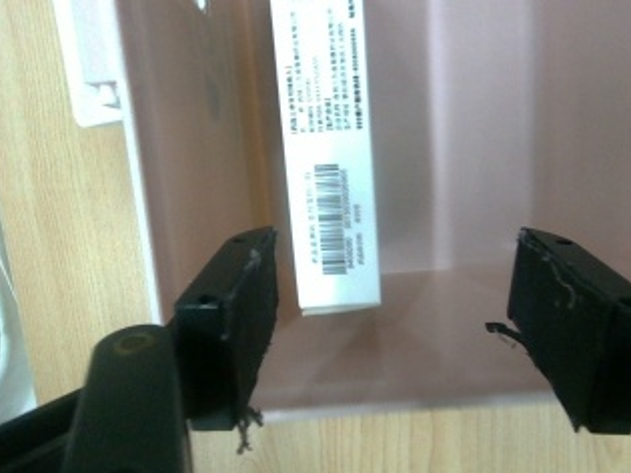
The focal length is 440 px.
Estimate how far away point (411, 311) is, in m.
0.19
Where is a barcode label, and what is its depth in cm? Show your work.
Pixel: (331, 221)
Edges: (327, 164), (333, 272)
Size in pixels = sqrt((333 - 327)^2 + (272 - 164)^2) = 108 px
Actual size: about 3.6 cm
Depth = focal length * actual size / size in pixels = 440 * 3.6 / 108 = 14.7 cm
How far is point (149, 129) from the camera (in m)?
0.12
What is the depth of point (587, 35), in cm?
21.3
